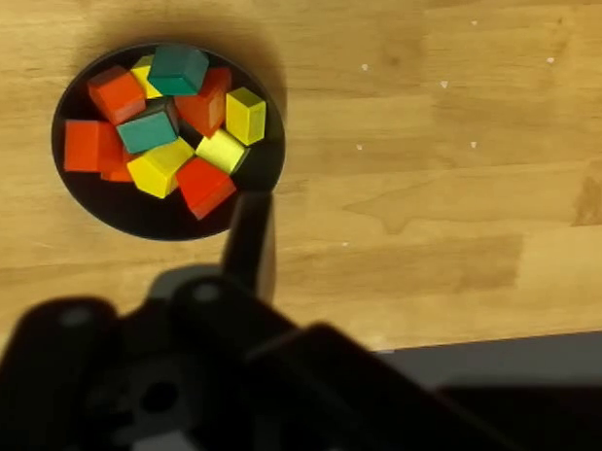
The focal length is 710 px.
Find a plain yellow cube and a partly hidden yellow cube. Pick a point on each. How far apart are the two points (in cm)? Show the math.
Plain yellow cube: at (245, 105), depth ≈ 54.7 cm
Partly hidden yellow cube: at (154, 168), depth ≈ 56.2 cm
Difference across the image ≈ 8.9 cm
Depth difference = 56.2 - 54.7 = 1.5 cm
Total distance = √(difference across the image² + depth difference²) = √(8.9² + 1.5²) = 9.0 cm
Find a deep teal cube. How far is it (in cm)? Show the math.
Location: (180, 61)
Edge pixels: (152, 63), (202, 78)
Size in the image = √((202 - 152)² + (78 - 63)²) = 52 px
Actual size ≈ 3.9 cm
Depth = focal length · actual size / size in the image = 710 · 3.9 / 52 = 53.2 cm
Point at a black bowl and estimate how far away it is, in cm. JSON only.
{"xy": [150, 217], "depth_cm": 58.8}
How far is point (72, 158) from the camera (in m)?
0.552
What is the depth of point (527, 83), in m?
0.623
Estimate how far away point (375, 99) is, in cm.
61.2
